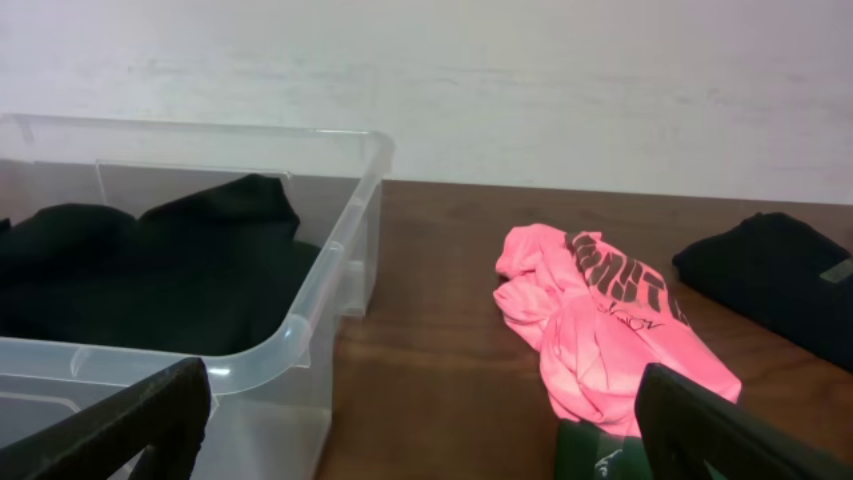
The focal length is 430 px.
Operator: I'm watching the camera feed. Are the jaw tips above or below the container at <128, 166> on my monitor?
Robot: below
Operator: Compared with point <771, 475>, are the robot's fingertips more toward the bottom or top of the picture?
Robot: top
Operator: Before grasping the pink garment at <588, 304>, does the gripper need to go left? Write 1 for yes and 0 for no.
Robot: 0
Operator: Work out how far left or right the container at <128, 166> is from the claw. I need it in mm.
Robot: left 276
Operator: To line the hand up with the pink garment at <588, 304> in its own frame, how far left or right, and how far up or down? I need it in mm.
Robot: right 124 and down 110
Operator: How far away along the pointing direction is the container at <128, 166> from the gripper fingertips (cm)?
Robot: 31.7
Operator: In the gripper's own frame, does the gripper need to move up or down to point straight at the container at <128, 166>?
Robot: down
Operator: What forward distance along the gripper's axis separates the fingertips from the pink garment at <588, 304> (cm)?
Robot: 20.5
